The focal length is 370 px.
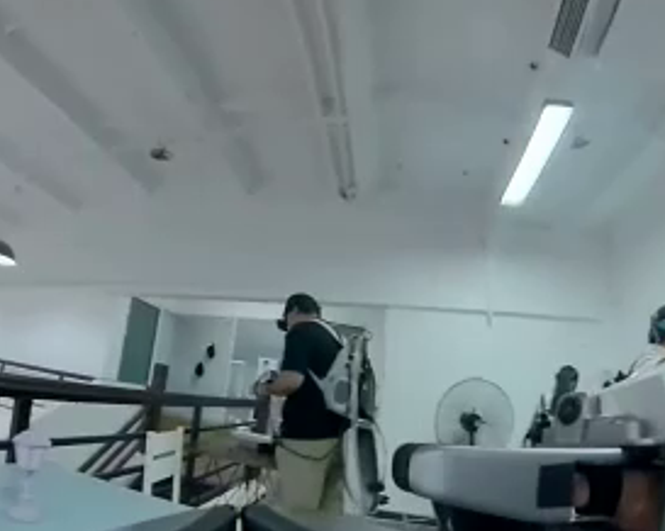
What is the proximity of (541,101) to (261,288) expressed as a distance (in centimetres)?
328.3

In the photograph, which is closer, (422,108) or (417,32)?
(417,32)

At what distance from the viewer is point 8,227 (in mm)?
4870

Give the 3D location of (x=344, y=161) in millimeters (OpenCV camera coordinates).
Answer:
(138, -1033, 3764)

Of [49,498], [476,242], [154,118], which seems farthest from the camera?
[476,242]

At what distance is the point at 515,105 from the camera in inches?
117.44

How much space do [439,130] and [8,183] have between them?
546.6cm

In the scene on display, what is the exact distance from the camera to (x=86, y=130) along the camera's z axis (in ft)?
11.162

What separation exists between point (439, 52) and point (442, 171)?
1503 mm

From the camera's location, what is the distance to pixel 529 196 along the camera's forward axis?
13.007 feet

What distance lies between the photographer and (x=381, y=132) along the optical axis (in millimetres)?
3560

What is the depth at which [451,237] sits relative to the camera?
13.834 feet

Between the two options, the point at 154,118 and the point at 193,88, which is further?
the point at 154,118

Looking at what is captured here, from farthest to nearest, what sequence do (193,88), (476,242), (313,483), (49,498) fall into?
(476,242), (193,88), (313,483), (49,498)

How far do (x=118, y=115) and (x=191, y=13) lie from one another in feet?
5.474

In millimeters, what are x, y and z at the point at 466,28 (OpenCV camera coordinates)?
(967, -1615, 2415)

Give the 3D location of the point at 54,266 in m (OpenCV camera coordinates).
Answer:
(-4.227, -0.115, 4.672)

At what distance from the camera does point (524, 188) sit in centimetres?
302.0

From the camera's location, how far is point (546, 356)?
12.081 ft

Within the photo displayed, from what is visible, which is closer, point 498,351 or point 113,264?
point 498,351

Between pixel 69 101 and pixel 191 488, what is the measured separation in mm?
3883

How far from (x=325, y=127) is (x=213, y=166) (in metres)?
1.733

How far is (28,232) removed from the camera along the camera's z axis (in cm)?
494.2
